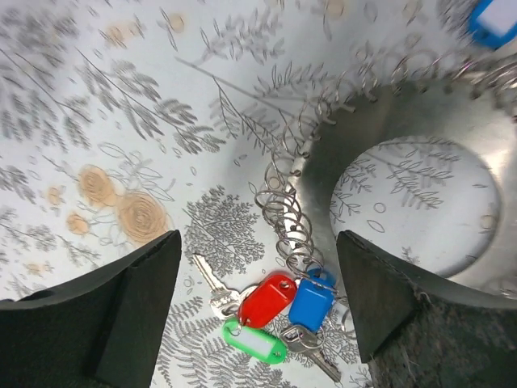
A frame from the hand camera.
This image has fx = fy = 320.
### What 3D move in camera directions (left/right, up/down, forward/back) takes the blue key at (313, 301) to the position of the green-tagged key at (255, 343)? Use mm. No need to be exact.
36 to the left, 39 down, 26 forward

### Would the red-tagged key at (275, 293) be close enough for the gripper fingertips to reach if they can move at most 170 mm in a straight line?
Yes

